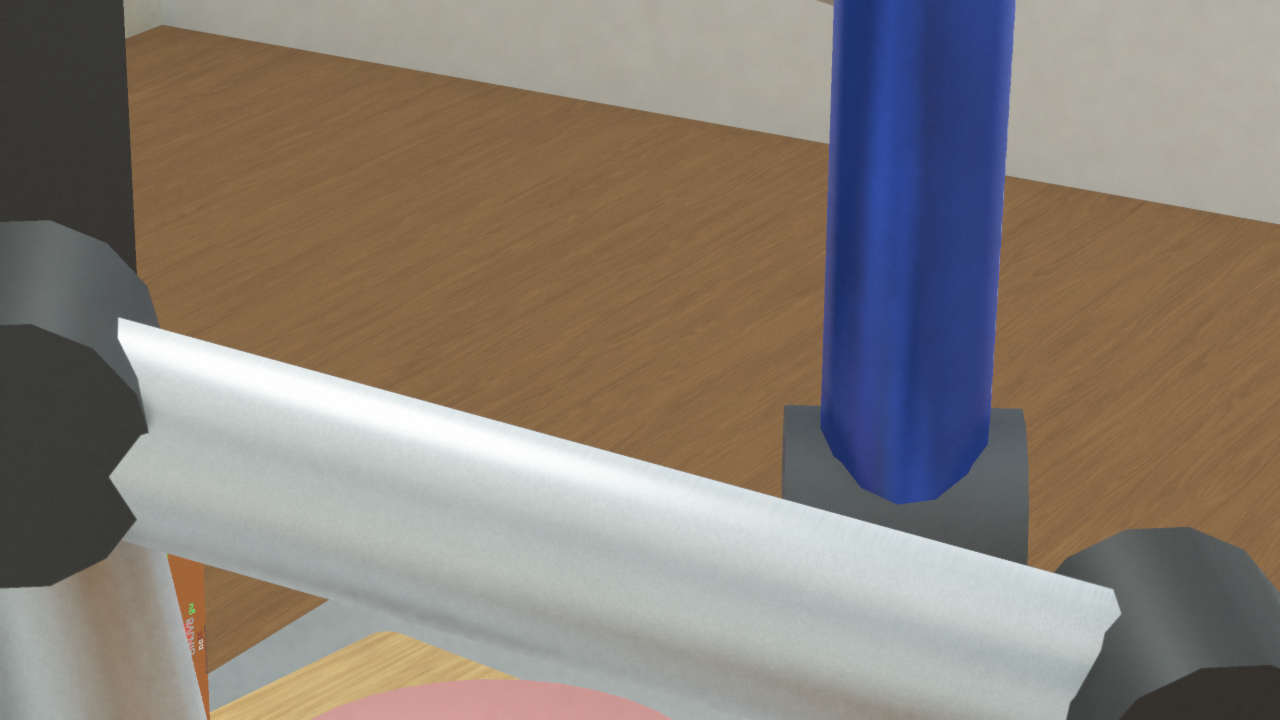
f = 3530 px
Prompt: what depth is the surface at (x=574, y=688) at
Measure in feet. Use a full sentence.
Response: The camera sees the surface at (x=574, y=688) at a depth of 5.9 feet.

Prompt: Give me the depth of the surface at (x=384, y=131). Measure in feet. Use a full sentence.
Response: Measured from the camera, the surface at (x=384, y=131) is 15.8 feet away.

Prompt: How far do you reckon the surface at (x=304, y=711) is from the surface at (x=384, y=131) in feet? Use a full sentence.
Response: The distance from the surface at (x=304, y=711) to the surface at (x=384, y=131) is 10.1 feet.

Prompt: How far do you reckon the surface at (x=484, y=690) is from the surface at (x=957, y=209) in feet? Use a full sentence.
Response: The real-world distance between the surface at (x=484, y=690) and the surface at (x=957, y=209) is approximately 1.3 feet.

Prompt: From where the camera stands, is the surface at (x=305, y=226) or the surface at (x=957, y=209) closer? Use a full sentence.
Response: Comparing the surface at (x=305, y=226) and the surface at (x=957, y=209), the smaller distance from the camera belongs to the surface at (x=957, y=209).

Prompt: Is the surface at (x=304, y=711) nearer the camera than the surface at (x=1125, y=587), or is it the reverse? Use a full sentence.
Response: Weighing the surface at (x=304, y=711) against the surface at (x=1125, y=587) for camera distance, the nearer is the surface at (x=1125, y=587).

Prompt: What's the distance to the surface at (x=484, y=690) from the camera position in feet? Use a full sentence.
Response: From the look of it, the surface at (x=484, y=690) is 5.9 feet from the camera.

